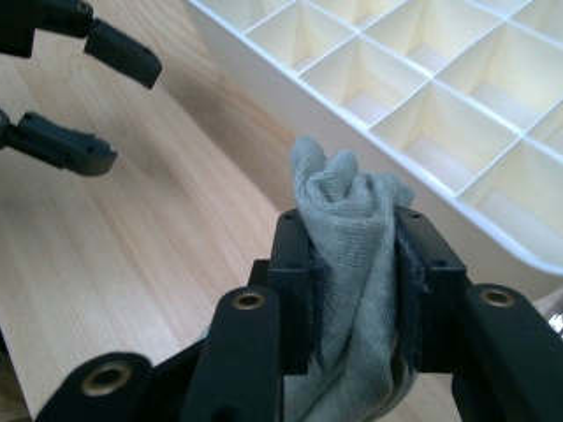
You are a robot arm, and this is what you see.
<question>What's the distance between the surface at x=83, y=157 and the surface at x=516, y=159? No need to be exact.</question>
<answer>21 centimeters</answer>
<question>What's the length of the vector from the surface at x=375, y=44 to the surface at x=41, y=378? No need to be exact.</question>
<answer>27 centimeters</answer>
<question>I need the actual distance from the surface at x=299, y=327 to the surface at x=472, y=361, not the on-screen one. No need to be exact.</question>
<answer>3 centimeters</answer>
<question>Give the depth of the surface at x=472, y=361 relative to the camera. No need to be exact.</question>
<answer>6 centimeters</answer>
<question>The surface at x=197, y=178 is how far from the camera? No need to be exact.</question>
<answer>27 centimeters</answer>
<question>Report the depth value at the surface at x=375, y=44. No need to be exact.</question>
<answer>22 centimeters</answer>
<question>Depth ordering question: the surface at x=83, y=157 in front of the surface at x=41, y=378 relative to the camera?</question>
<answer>yep</answer>
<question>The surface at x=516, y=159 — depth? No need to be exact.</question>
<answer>18 centimeters</answer>
